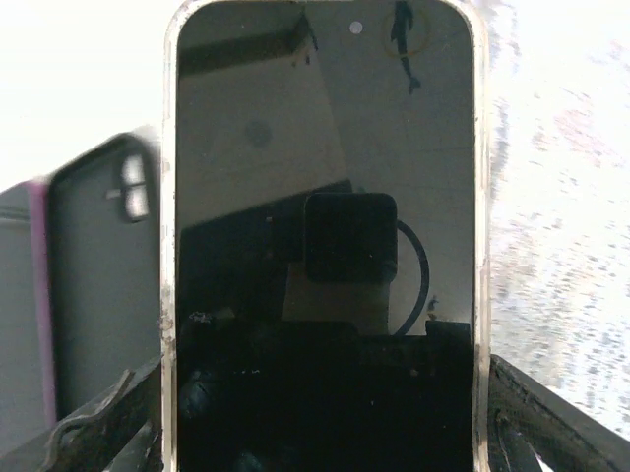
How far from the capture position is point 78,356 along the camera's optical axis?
18.4 centimetres

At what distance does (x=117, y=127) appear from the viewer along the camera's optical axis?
0.675 ft

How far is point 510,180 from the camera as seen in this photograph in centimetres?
13.0

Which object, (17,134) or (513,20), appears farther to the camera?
(17,134)

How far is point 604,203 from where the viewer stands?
0.391 feet

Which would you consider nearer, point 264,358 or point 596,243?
point 264,358

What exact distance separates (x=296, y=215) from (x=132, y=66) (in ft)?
0.59

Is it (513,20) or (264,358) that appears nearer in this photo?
(264,358)

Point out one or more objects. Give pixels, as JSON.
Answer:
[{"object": "clear-cased phone", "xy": [325, 198]}]

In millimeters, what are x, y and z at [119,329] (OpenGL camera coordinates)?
(-93, -44, -178)

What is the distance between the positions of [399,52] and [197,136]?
0.166 feet

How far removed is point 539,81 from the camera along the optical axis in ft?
0.43

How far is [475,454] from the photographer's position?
8.4cm

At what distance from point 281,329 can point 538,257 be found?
0.09 meters

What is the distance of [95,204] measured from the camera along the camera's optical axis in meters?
0.20

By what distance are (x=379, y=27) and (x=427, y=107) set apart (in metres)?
0.02

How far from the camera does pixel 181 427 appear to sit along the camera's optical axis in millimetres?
87

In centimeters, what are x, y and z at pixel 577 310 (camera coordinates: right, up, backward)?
(8.0, -2.3, -11.7)
